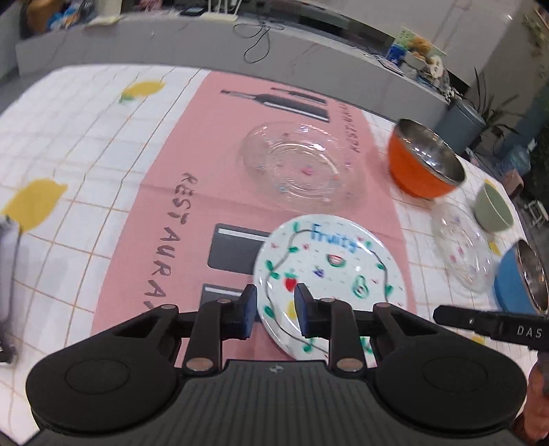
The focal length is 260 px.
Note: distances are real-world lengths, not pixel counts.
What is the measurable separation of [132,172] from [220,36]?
126.1 cm

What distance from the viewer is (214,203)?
0.795 feet

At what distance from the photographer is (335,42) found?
1218mm

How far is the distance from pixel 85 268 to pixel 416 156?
1.217ft

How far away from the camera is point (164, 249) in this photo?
204 mm

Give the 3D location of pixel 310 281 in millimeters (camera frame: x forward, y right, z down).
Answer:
(216, 30, 45)

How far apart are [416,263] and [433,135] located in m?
0.219

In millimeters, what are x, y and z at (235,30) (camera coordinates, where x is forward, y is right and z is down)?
(1021, -209, -1031)

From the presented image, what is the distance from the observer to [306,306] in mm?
108

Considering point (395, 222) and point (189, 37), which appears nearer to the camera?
point (395, 222)

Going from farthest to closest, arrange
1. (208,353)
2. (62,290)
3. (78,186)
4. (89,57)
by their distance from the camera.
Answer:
(89,57) → (78,186) → (62,290) → (208,353)

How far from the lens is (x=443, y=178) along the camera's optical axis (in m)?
0.266

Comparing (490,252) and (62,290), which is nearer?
(62,290)

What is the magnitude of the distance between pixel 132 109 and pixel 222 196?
20.9 centimetres

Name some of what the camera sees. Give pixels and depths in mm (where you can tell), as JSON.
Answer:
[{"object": "pink placemat", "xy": [192, 178], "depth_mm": 252}, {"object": "fruit plate", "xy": [329, 274], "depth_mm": 224}, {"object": "clear glass plate", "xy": [302, 165]}]

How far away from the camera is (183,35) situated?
103.0 centimetres

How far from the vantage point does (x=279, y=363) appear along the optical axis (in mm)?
60

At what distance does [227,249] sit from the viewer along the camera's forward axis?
8.69 inches
